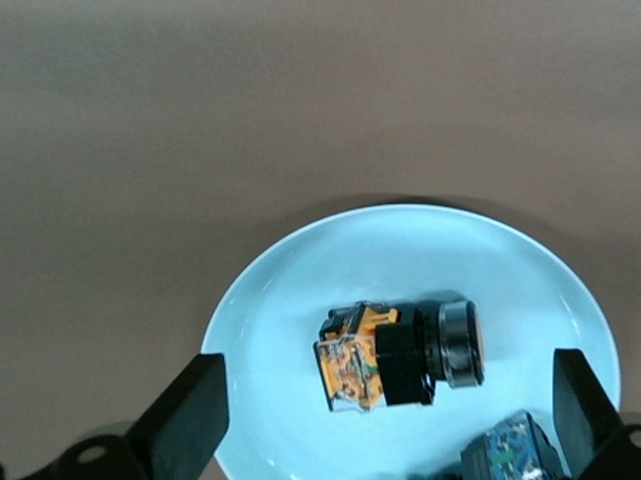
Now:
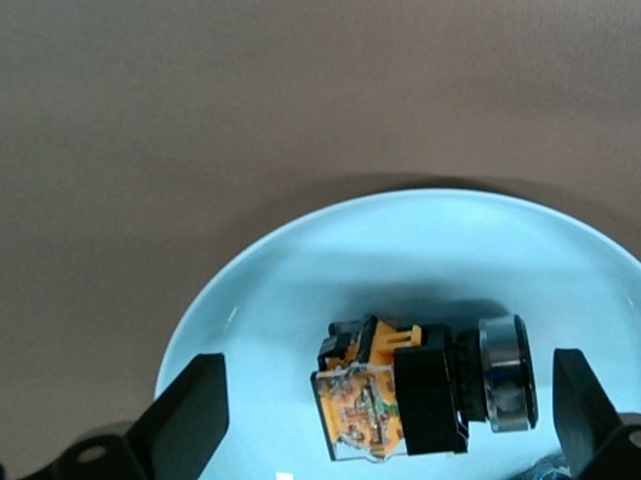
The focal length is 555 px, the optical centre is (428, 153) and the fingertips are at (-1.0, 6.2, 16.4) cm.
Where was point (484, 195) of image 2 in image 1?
[447, 210]
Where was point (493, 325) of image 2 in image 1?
[450, 308]
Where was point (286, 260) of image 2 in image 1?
[294, 261]
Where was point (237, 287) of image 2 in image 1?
[259, 281]
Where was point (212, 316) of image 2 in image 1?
[241, 302]
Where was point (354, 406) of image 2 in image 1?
[346, 368]
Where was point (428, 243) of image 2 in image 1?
[403, 246]
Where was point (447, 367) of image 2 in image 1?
[414, 338]
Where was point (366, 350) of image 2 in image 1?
[355, 327]
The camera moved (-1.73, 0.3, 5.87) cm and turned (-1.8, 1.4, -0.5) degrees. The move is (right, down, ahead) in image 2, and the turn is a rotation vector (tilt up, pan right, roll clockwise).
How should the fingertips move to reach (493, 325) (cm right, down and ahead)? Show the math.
In image 1: (450, 308)
Lens distortion: small
Without the rotation = (450, 308) rotated by (1.8, -1.4, 0.5) degrees = (435, 289)
Disparity in x = 435 − 493 = -58 px
Pixels from centre = 435 − 428 = 7 px
Depth = (focal length × move right − pixels from centre × move ahead) / disparity = (555 × (-1.73) − 7 × 5.87) / (-58) = (-960.15 − 41.09) / (-58) = -1001.24 / (-58) = 17.3 cm
Right of the camera = (x − centre x) × depth / focal length = (493 − 428) × 17.3 / 555 = 2.0 cm
Down from the camera = (y − centre y) × depth / focal length = (325 − 153) × 17.3 / 555 = 5.4 cm
Offset = (right, down, depth) − fingertips = (2.0, 5.4, 17.3) − (-1.0, 6.2, 16.4) = (3.0, -0.8, 0.9) cm
Between the fingers? maybe
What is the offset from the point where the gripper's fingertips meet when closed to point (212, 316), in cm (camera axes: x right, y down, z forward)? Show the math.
In image 1: (241, 302)
Lens distortion: small
Without the rotation = (241, 302) rotated by (1.8, -1.4, 0.5) degrees = (226, 283)
Disparity in y = 283 − 316 = -33 px
Pixels from centre = 283 − 153 = 130 px
Depth = (focal length × move down − pixels from centre × move ahead) / disparity = (555 × 0.3 − 130 × 5.87) / (-33) = (166.5 − 763.1) / (-33) = -596.6 / (-33) = 18.1 cm
Right of the camera = (x − centre x) × depth / focal length = (212 − 428) × 18.1 / 555 = -7.0 cm
Down from the camera = (y − centre y) × depth / focal length = (316 − 153) × 18.1 / 555 = 5.3 cm
Offset = (right, down, depth) − fingertips = (-7.0, 5.3, 18.1) − (-1.0, 6.2, 16.4) = (-6.0, -0.9, 1.7) cm
Between the fingers? no
